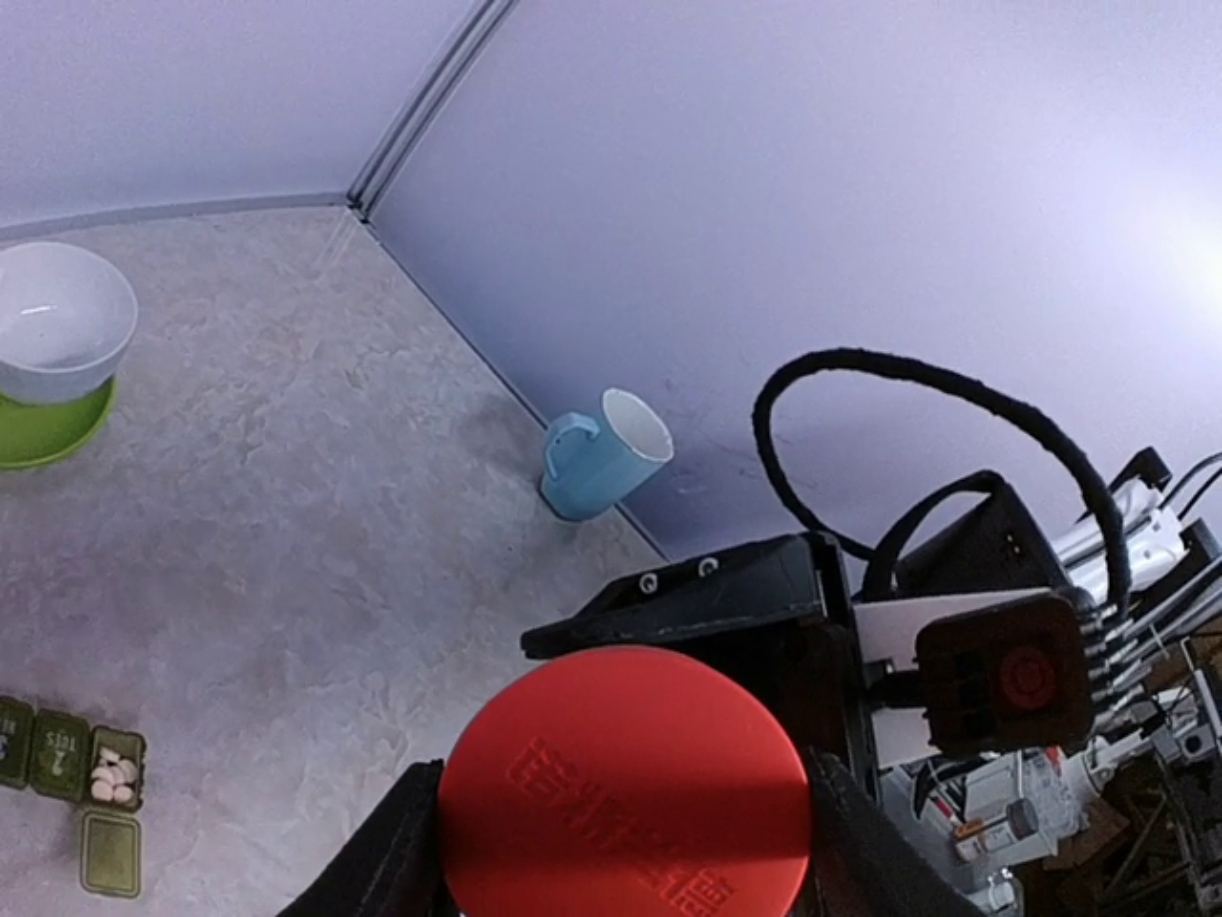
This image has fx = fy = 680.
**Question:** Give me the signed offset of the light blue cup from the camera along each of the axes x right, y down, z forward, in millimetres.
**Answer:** [-11, -2, 567]

